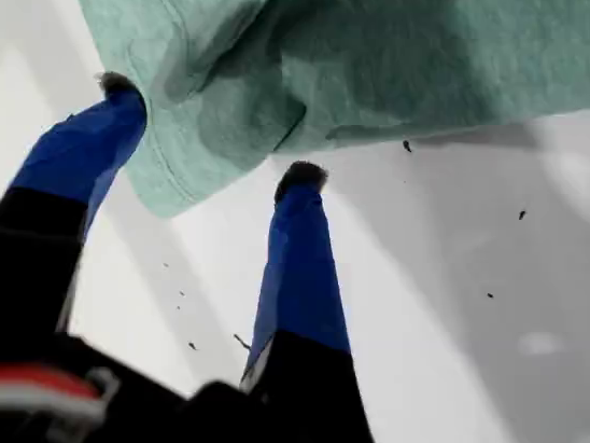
**Please tell me the depth of pixel (218, 244) as seen from the camera.
(1) 24 centimeters (2) 43 centimeters (3) 75 centimeters**
(1) 24 centimeters

**Please tell me the depth of pixel (125, 189) as seen from the camera.
(1) 25 centimeters (2) 49 centimeters (3) 95 centimeters (4) 183 centimeters**
(1) 25 centimeters

**What distance is there between pixel (241, 319) and pixel (532, 381)?
(1) 9 centimeters (2) 13 centimeters (3) 19 centimeters**
(2) 13 centimeters

**checking depth order, pixel (241, 319) or pixel (474, 163) nearer the camera?
(1) pixel (241, 319) (2) pixel (474, 163)**
(2) pixel (474, 163)

**Find which of pixel (173, 345) and pixel (532, 381) lies farther from the camera.
(1) pixel (532, 381) (2) pixel (173, 345)**
(2) pixel (173, 345)

**Give an estimate of the distance between pixel (125, 189) and pixel (218, 244).
(1) 5 centimeters (2) 9 centimeters**
(1) 5 centimeters

**Estimate, in the real 3D scene, the distance from pixel (114, 266) to pixel (474, 163).
(1) 20 centimeters (2) 33 centimeters**
(1) 20 centimeters

